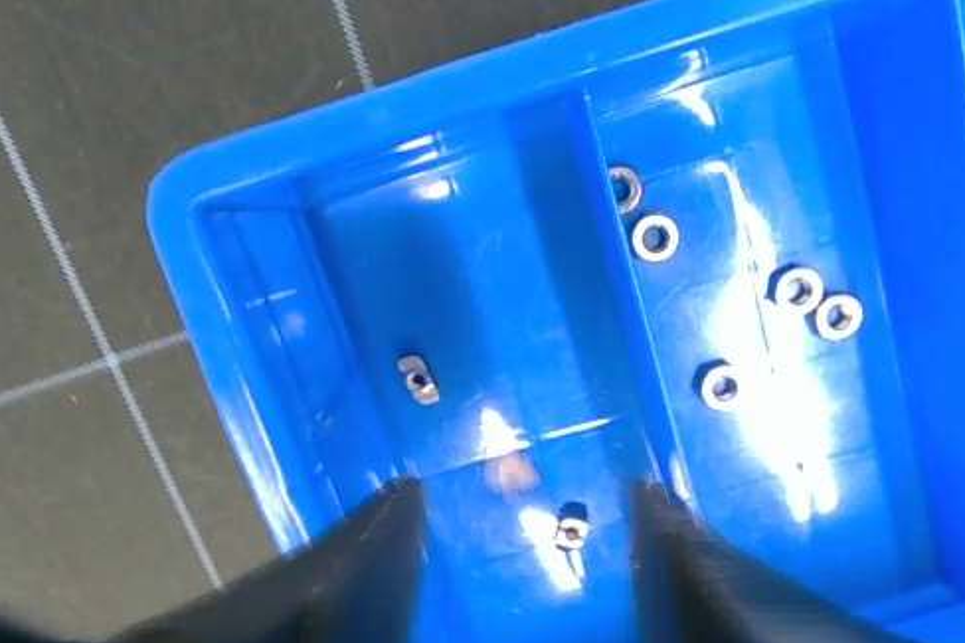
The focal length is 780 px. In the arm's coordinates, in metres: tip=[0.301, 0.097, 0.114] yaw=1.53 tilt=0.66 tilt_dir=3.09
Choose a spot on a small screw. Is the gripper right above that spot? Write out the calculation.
Small screw: pixel (572, 531)
Spot straight below the gripper: (524, 402)
Error right in the image ≈ 0.016 m
Error up in the image ≈ -0.042 m
Image right, in the arm's axes = (cos(yaw), sin(yaw)) = (cos(1.53), sin(1.53)) = (0.041, 0.999)
Image up, in the arm's axes = (-sin(yaw), cos(yaw)) = (-0.999, 0.041)
Move = error right × image right + error up × image up = 0.016 × (0.041, 0.999) + (-0.042) × (-0.999, 0.041) = (0.043, 0.014) m
Target = tip + move = (0.301, 0.097) + (0.043, 0.014) = (0.344, 0.111) m
Distance to move = √(0.043² + 0.014²) = 0.045 m
Lined up (within 0.02 m)? 0.045 ≥ 0.02, so no
